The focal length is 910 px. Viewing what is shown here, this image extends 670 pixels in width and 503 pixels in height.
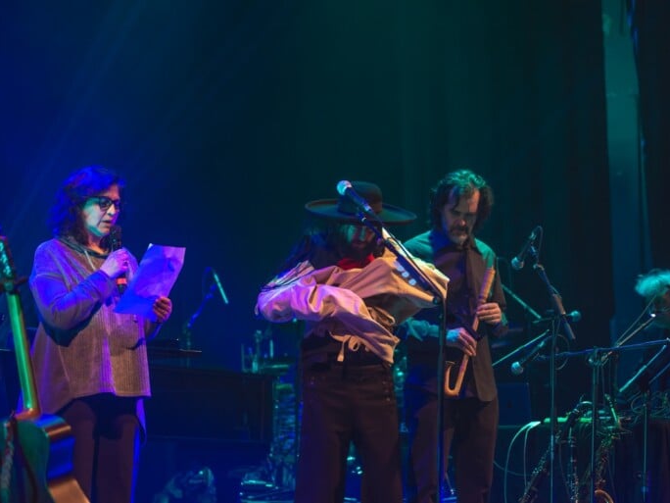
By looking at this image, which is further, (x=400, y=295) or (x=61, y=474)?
(x=400, y=295)

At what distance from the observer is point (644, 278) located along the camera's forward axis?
6902 mm

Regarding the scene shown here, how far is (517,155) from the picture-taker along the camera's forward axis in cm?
783

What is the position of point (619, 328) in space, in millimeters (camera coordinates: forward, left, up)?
(7850, -2461, -669)

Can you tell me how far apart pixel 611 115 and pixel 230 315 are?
4521 millimetres

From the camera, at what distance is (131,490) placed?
11.8 ft

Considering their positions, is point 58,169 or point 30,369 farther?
point 58,169

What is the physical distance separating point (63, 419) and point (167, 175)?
5.78 metres

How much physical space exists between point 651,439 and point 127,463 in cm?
345

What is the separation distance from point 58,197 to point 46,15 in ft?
12.5

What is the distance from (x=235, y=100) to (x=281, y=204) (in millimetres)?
1242

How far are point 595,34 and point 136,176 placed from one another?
4.25 m

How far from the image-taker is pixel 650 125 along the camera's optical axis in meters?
7.29

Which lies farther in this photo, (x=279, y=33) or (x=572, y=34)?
(x=279, y=33)

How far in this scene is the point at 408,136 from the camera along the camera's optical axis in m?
9.13

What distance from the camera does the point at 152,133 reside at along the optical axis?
323 inches

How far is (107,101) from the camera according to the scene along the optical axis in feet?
25.2

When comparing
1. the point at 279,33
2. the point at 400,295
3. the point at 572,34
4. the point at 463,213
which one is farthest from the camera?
the point at 279,33

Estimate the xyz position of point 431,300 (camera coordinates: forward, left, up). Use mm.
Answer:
(3594, -381, -194)

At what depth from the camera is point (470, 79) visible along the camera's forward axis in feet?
27.5

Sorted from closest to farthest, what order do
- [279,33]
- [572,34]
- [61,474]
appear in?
[61,474], [572,34], [279,33]

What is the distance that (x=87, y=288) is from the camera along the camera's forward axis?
3.48 meters

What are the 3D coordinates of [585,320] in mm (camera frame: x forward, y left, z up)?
(7362, -2029, -556)
